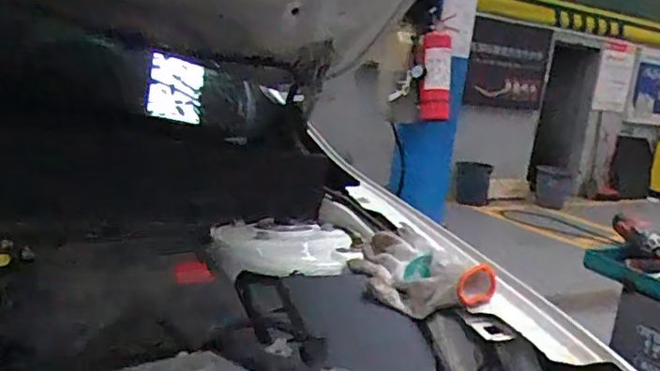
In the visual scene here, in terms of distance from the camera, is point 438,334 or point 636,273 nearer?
point 438,334

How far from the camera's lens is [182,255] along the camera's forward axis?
2.457 ft

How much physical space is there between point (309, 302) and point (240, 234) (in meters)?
0.172

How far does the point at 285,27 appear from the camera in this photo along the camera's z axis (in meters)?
1.015

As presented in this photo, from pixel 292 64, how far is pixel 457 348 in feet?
2.091

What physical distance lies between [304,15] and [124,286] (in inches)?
22.52

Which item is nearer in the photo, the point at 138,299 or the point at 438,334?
the point at 138,299

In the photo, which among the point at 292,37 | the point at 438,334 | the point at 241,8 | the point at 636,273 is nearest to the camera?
the point at 438,334

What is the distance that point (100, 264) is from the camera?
27.30 inches

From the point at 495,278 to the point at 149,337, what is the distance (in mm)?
400

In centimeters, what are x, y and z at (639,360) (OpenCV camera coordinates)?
(69.0, 39.0, 129.6)

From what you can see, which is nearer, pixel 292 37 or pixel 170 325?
pixel 170 325

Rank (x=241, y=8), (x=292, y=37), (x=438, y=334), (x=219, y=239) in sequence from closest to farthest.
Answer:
(x=438, y=334), (x=219, y=239), (x=241, y=8), (x=292, y=37)

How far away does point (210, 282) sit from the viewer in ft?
2.204

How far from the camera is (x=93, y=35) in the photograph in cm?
109.5

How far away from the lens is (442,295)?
27.33 inches

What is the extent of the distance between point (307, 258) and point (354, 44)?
46.0 centimetres

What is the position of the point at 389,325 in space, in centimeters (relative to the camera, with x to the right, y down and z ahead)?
(7.6, 17.9, 74.1)

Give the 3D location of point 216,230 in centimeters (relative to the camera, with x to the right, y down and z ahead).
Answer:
(-17.4, 6.8, 89.1)

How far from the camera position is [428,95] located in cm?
288.1

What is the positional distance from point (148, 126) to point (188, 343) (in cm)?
55.7

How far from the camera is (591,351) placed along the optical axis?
1.934 ft

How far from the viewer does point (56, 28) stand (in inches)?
41.85
